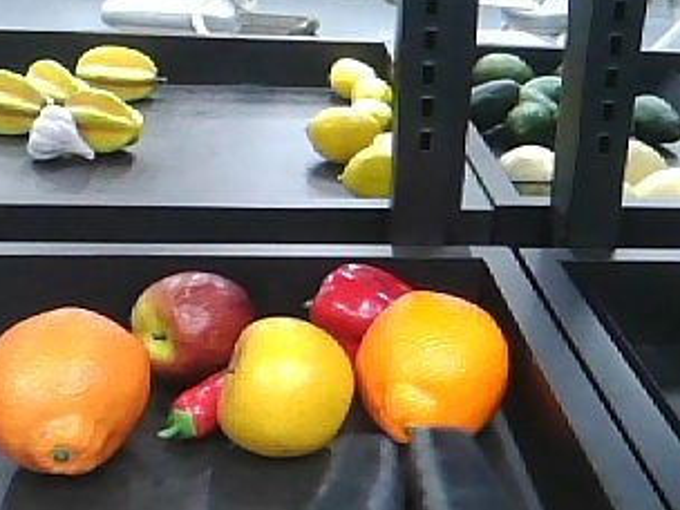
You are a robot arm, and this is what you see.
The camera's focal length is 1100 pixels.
[request] If I'm looking through this camera, how far away is pixel (x=410, y=88)? Reply in plain English.
[reply] The camera is 30.8 inches from pixel (x=410, y=88).
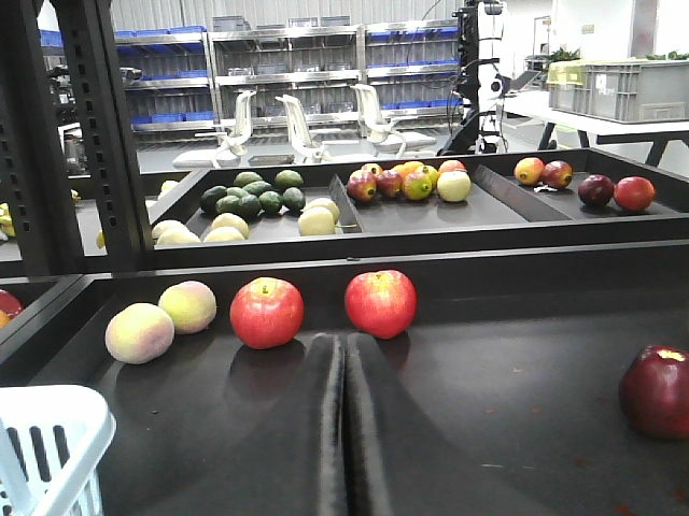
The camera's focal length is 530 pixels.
[request] If I'm looking through this camera, how far away is pixel (x=103, y=405)? Reply in plain English.
[reply] The camera is 14.0 inches from pixel (x=103, y=405).
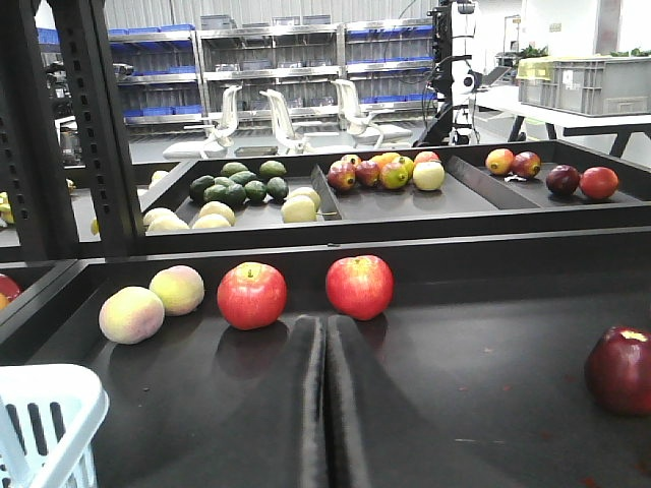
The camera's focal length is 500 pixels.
[request] If I'm looking through this camera, how far away is pixel (x=536, y=438)? Reply in plain English.
[reply] The camera is 19.2 inches from pixel (x=536, y=438).
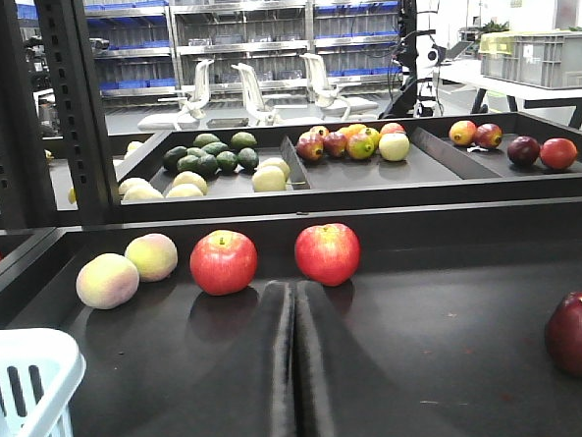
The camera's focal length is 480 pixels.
[request] If I'm looking through this camera, how far away is pixel (x=203, y=185)? Reply in plain English.
[reply] The camera is 42.7 inches from pixel (x=203, y=185).
